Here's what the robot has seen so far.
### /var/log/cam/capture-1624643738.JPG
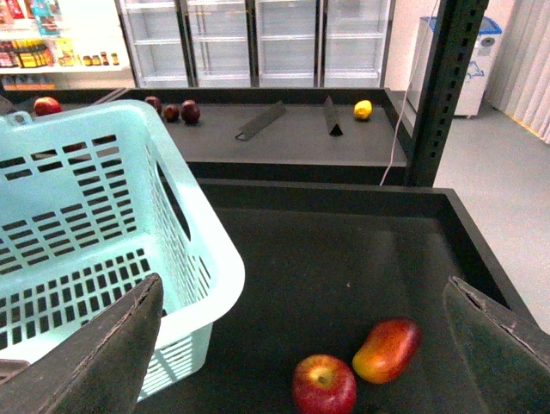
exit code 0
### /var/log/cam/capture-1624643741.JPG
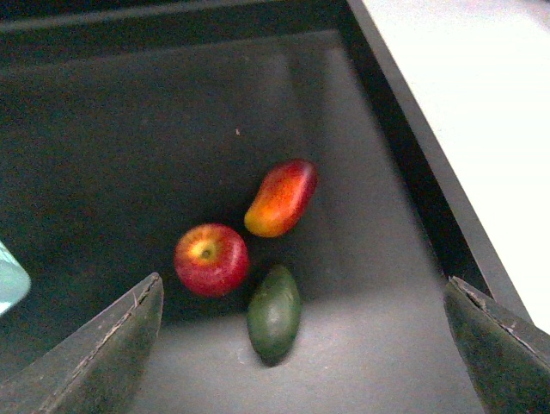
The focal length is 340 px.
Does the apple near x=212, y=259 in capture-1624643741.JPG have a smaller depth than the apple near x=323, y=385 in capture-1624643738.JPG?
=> Yep.
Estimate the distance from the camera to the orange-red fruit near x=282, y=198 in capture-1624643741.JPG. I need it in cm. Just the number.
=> 40.5
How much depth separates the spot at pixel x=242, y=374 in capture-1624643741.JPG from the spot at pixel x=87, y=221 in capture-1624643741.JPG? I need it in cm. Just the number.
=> 9.9
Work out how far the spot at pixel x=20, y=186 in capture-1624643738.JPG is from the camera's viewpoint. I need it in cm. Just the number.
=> 36.0
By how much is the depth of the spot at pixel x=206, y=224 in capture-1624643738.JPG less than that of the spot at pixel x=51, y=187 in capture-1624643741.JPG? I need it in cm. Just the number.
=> 22.7
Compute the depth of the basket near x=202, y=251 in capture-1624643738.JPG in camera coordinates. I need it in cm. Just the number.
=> 26.0
